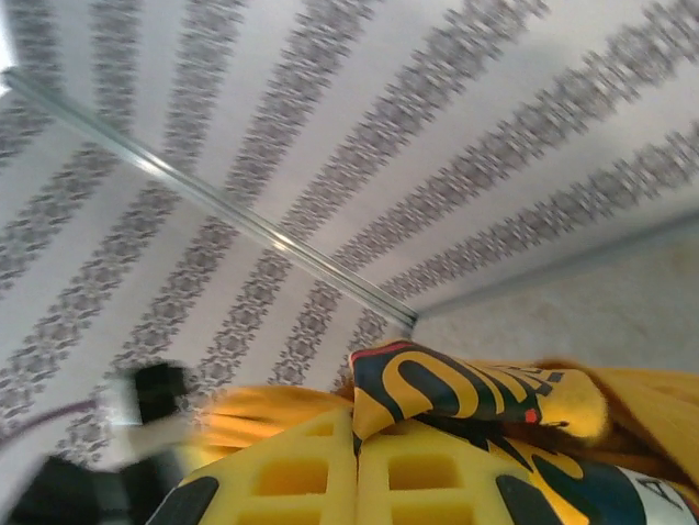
What distance is the point at <190, 29> from the camera at (metres)? A rough figure will do. Reply in plain English.
=> By my estimate, the point at <190, 29> is 0.59 meters from the camera.
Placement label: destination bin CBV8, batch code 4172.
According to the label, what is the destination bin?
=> Bin CBV8.
How far away does the point at <348, 297> sit from the point where this was shot (metres)? A rough figure will do. Reply in plain English.
=> In camera coordinates, the point at <348, 297> has a depth of 1.01 meters.
How far is the printed cloth @ <460, 388> away from the point at <212, 47> (metres)? A rough figure will do. Reply in plain English.
=> The distance from the printed cloth @ <460, 388> to the point at <212, 47> is 0.65 meters.
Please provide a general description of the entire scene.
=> The view shows yellow gripper jaws close to a bunched piece of yellow fabric with dark printed lettering. Behind them are pale surfaces with grey ornamental stripes, with a shiny metallic strip running diagonally across them. A blurred black and white object appears at the lower left.
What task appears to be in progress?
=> The gripper appears to be handling a piece of fabric, although the purpose is not clear.
Give the depth of the printed cloth @ <460, 388> relative to the camera. Report lengths in metres. A rough figure will do. Reply in plain English.
=> From the viewpoint of this photo, the printed cloth @ <460, 388> is 0.09 meters away.
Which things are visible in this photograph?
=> Yellow gripper jaws, a yellow printed fabric, a metallic strip, surfaces with patterned stripes, and a blurred black and white object are visible.
